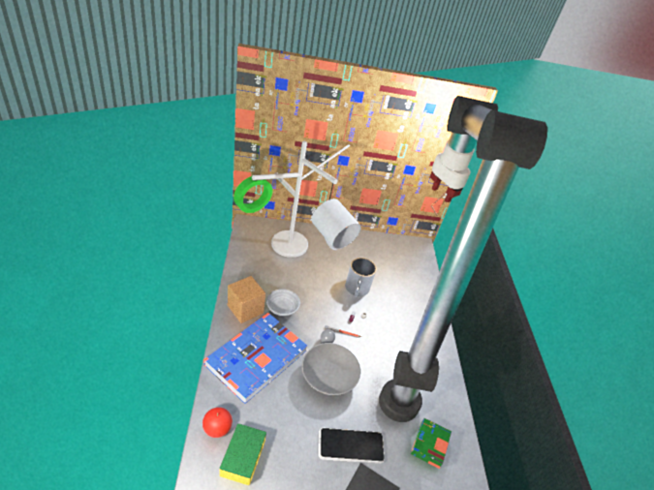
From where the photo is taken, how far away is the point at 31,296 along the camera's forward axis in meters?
1.951

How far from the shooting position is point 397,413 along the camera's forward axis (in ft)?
3.580

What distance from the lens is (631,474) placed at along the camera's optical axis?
1.784m

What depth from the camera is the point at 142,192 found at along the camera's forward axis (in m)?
2.529

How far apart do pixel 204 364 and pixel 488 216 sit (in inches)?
28.96

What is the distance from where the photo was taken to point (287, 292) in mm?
1325

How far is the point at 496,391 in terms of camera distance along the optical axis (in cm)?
134.8

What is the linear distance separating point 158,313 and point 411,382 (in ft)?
4.281

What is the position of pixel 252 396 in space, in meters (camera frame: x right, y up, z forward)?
(-0.171, -0.349, 1.101)

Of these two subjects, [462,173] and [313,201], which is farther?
[313,201]

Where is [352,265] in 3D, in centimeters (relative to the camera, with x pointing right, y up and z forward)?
(7.3, -6.0, 138.1)

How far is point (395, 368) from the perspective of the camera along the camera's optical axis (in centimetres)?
106.5

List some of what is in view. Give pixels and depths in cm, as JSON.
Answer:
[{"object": "phone", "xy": [351, 445], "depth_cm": 104.4}, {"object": "mug", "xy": [359, 282], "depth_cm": 132.3}, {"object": "bowl", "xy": [331, 369], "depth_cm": 118.5}]

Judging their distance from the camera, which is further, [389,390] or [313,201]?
[313,201]

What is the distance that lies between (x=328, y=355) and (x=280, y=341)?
127 mm

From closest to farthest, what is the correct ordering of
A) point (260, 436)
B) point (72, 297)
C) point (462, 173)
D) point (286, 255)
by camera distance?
point (260, 436), point (462, 173), point (286, 255), point (72, 297)

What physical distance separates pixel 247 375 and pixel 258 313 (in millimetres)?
197

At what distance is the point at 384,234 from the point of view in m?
1.606
